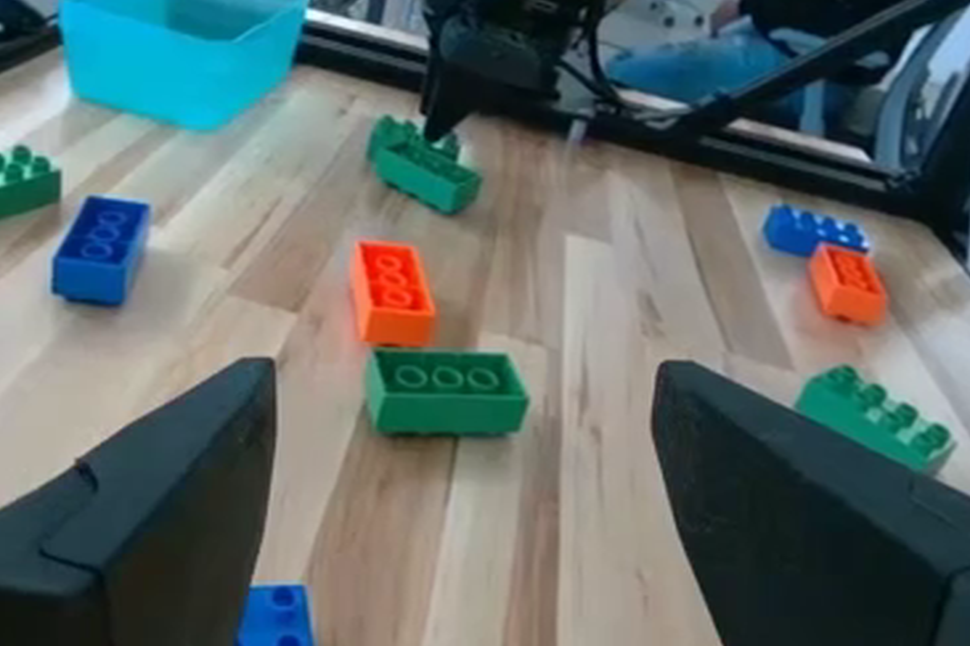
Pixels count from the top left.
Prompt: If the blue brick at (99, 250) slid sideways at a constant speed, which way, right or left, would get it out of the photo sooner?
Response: left

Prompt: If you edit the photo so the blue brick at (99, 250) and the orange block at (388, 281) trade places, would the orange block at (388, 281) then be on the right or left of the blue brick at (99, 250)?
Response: left

